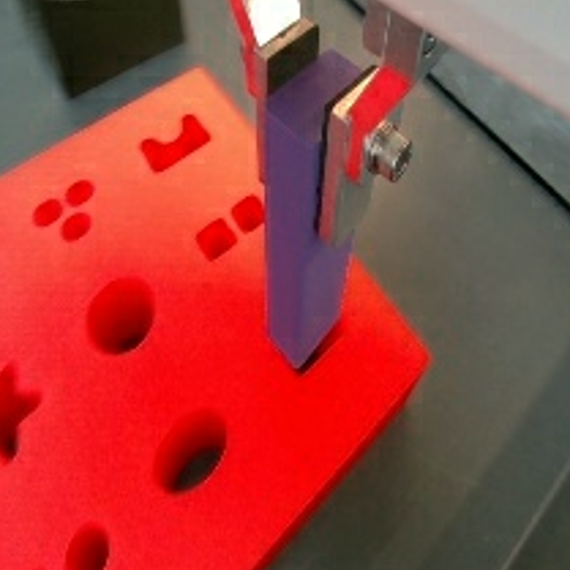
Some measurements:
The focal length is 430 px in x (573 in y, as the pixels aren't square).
The spot at pixel 80,6: more than 75 centimetres from the lens or not? True or false?
=> false
The spot at pixel 568,83: more than 14 centimetres from the lens or not? True or false?
=> false
At what distance from the camera does the spot at pixel 203,36 appear?
=> Relative to the camera, the spot at pixel 203,36 sits at a depth of 41.3 centimetres.
Depth-wise, which is further back, the spot at pixel 75,295 or the spot at pixel 6,555?
=> Between the spot at pixel 75,295 and the spot at pixel 6,555, the greater distance from the camera belongs to the spot at pixel 75,295.
Estimate the camera's range to the spot at pixel 246,167.
=> The camera depth at the spot at pixel 246,167 is 27.6 centimetres.
Give me the depth of the spot at pixel 312,244.
=> From where the picture was taken, the spot at pixel 312,244 is about 14.5 centimetres away.
Find the real distance, not the image one, between the spot at pixel 80,6 and the spot at pixel 6,555.
=> The vector from the spot at pixel 80,6 to the spot at pixel 6,555 has a length of 29.6 centimetres.
